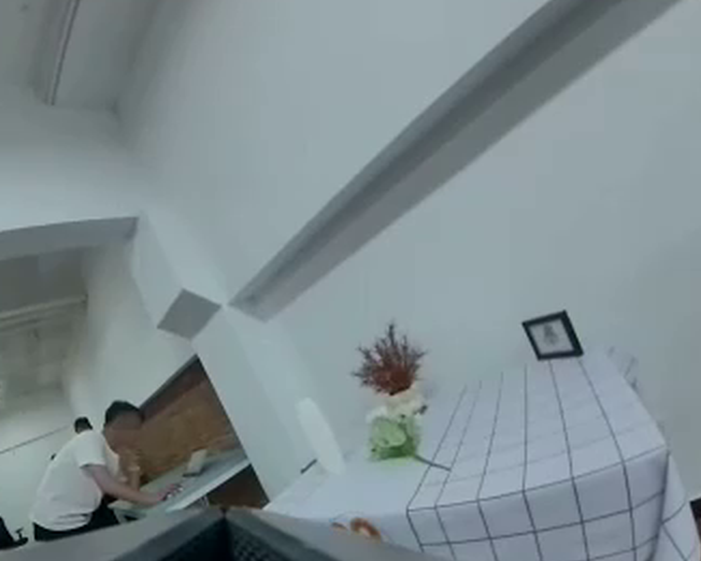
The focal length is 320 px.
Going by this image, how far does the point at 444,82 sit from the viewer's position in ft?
2.954

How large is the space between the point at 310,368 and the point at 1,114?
2285 millimetres

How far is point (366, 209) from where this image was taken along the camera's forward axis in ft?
4.061

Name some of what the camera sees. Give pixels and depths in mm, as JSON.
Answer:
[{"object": "flowers", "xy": [396, 435], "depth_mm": 700}]

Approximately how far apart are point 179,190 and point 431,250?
4.105 feet

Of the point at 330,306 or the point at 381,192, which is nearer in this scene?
the point at 381,192

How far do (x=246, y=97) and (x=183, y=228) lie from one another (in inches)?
28.17

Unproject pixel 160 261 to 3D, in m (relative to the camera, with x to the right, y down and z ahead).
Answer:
(-0.901, -0.125, 1.396)

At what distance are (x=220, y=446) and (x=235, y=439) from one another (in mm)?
235

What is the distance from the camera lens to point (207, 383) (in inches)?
77.59

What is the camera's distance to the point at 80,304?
2717mm

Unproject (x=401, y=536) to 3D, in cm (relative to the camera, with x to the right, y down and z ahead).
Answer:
(11.9, 42.7, 47.8)

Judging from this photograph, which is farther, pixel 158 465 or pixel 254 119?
pixel 158 465

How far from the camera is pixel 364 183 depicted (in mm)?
1180

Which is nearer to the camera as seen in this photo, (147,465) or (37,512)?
(37,512)

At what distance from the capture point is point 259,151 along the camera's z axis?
1246 mm

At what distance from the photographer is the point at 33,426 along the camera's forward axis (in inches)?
137.92

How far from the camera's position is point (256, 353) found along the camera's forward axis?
1.422 metres
